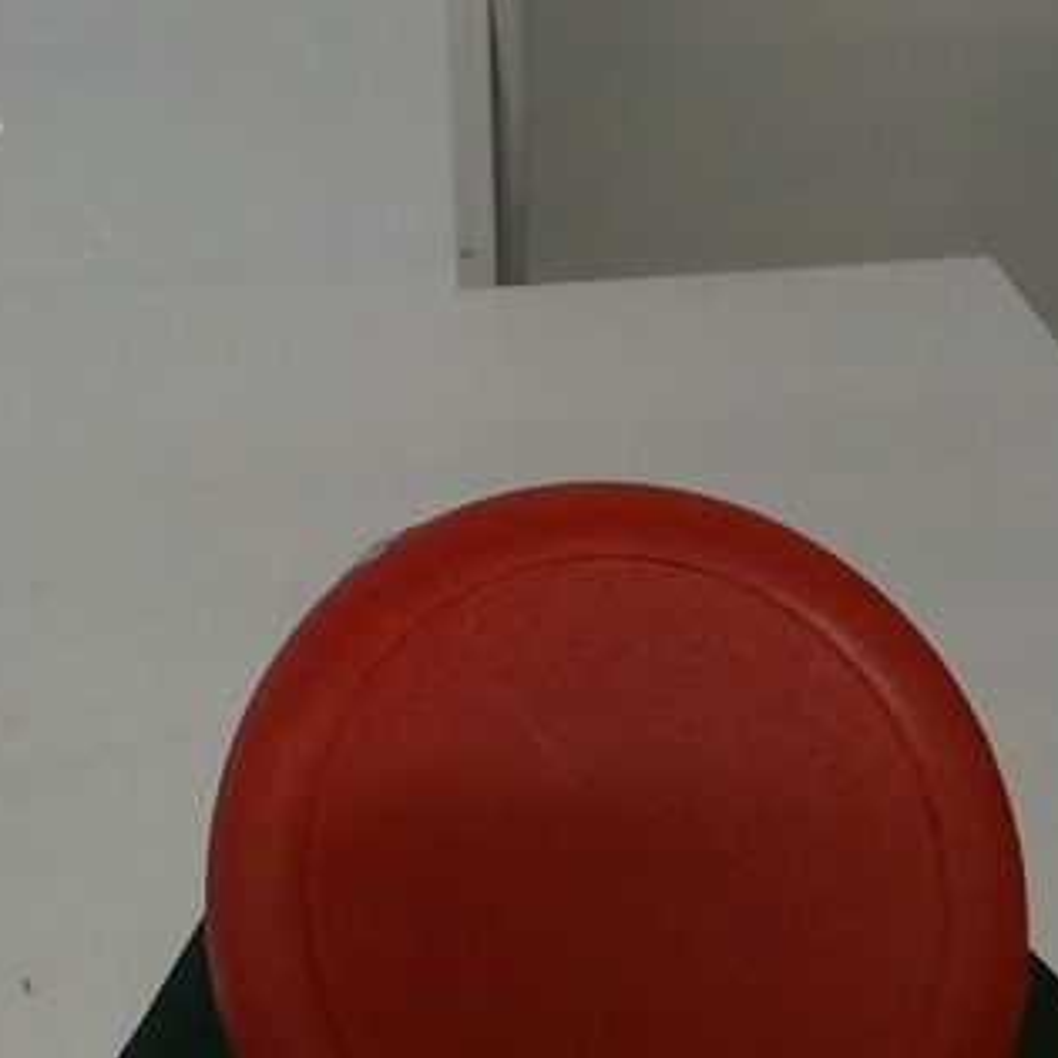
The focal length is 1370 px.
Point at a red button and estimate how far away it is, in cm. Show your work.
Position in the image: (616, 868)
Endpoints: (209, 854), (1022, 854)
Apparent size = 1022 − 209 = 813 px
Physical size ≈ 3.9 cm
Depth = focal length × physical size ÷ apparent size = 1370 × 3.9 ÷ 813 = 6.6 cm
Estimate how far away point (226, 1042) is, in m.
0.065
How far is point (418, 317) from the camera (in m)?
0.644
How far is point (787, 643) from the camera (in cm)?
6.6
